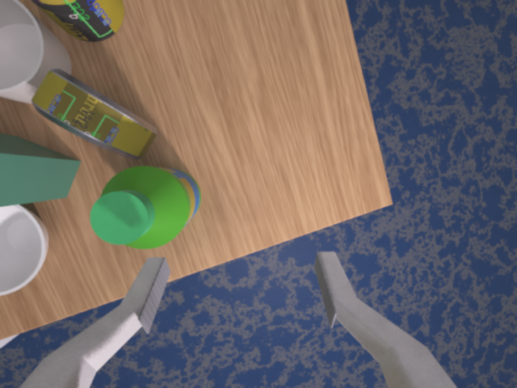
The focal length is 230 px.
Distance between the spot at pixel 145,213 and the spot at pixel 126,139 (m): 0.09
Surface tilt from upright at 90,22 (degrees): 0
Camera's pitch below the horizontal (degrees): 81
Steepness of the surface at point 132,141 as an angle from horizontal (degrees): 63
